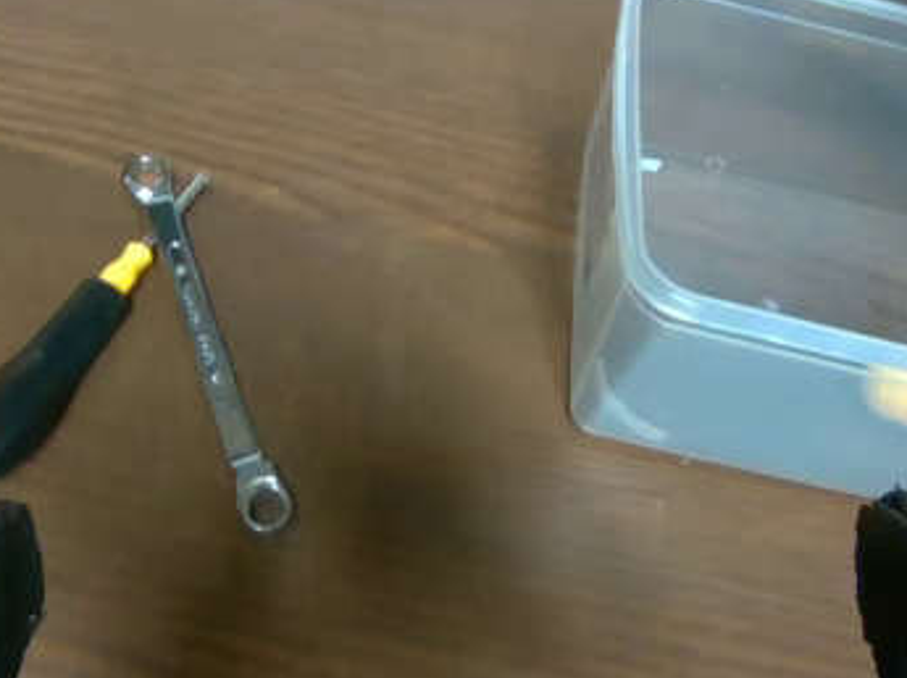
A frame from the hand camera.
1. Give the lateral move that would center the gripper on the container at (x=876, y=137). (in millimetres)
Right 195 millimetres.
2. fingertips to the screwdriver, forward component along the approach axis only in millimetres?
Approx. 143 millimetres.
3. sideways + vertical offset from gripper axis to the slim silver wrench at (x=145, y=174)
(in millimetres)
Left 129 millimetres / down 65 millimetres.
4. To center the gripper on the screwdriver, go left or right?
Left.
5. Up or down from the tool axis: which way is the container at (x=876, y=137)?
Down.
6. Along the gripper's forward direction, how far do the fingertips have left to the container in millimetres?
Approx. 300 millimetres.
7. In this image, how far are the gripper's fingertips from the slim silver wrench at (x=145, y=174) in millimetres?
Approx. 297 millimetres.
